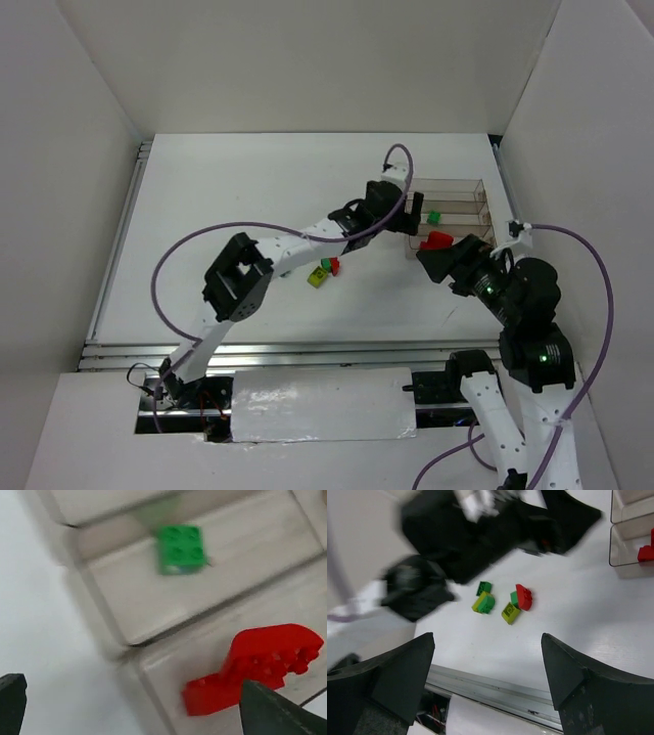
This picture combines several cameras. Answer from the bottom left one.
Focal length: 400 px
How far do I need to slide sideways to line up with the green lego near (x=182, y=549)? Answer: Centering the tool tip on the green lego near (x=182, y=549) calls for a sideways translation of 3.1cm right.
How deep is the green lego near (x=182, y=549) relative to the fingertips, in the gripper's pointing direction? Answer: The remaining forward travel before the fingers are even with the green lego near (x=182, y=549) is 15.8cm.
